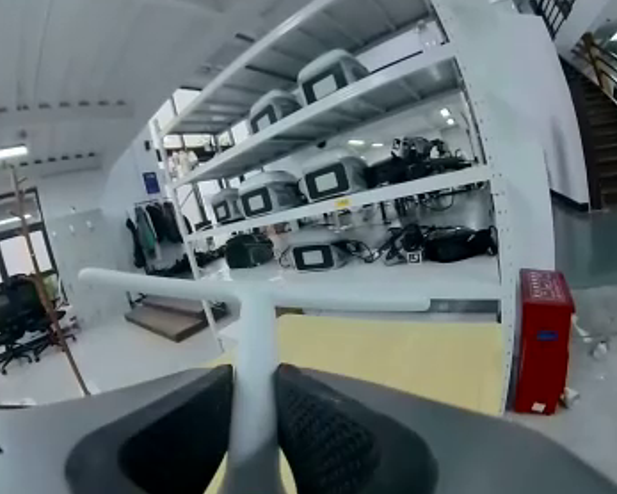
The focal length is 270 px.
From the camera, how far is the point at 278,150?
5.505 feet

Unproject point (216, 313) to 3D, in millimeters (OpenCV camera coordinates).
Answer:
(-977, 729, 2737)

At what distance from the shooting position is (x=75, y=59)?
1.510 m

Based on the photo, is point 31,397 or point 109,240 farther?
point 109,240

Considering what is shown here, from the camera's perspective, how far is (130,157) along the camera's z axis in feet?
13.873

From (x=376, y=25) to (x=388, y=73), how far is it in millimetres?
621

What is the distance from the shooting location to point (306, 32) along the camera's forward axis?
3.655ft

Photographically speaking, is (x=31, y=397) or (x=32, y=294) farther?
(x=32, y=294)

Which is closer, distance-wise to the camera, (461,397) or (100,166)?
(461,397)

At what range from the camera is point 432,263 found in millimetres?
1273

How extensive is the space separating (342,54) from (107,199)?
4.599 metres

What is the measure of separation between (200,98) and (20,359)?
166.83 inches

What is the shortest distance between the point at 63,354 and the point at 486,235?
4.317 m

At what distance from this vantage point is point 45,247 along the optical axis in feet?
10.405

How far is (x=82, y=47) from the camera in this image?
4.687ft

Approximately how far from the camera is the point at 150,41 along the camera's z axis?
1.791 m

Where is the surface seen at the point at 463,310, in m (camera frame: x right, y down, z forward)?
(0.947, 0.380, 1.565)
